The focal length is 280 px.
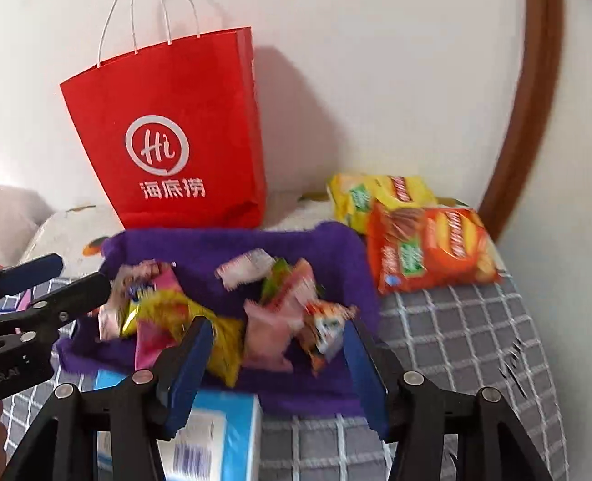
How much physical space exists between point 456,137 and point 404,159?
0.370 ft

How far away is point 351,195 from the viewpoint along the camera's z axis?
0.378 m

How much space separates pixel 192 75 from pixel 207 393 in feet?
0.960

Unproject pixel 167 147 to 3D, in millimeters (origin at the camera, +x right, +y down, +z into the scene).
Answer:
(-146, -109, 286)

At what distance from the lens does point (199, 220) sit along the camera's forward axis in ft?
1.221

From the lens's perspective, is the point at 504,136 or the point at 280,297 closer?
the point at 280,297

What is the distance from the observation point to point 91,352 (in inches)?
9.46

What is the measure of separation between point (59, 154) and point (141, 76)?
1.088ft

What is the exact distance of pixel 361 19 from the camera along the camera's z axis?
0.288m

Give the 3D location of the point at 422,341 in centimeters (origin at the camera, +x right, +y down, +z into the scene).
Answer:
(14.3, 11.1, 27.7)

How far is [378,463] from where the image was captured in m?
0.188

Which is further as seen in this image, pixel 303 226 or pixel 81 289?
pixel 303 226

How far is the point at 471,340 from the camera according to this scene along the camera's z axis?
274 mm

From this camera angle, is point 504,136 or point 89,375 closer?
point 89,375

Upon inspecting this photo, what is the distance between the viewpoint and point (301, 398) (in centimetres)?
20.9

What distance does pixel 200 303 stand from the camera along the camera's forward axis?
0.311m

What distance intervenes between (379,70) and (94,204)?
576mm

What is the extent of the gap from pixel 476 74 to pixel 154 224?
0.568 m

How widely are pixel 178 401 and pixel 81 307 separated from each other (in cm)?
9.1

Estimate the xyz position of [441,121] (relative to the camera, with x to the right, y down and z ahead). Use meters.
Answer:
(0.247, -0.201, 0.398)

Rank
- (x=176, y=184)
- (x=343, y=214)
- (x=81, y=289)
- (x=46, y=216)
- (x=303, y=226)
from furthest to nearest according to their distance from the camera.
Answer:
(x=46, y=216)
(x=303, y=226)
(x=343, y=214)
(x=176, y=184)
(x=81, y=289)

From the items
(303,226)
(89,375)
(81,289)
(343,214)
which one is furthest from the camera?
(303,226)

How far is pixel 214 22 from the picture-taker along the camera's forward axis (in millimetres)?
281
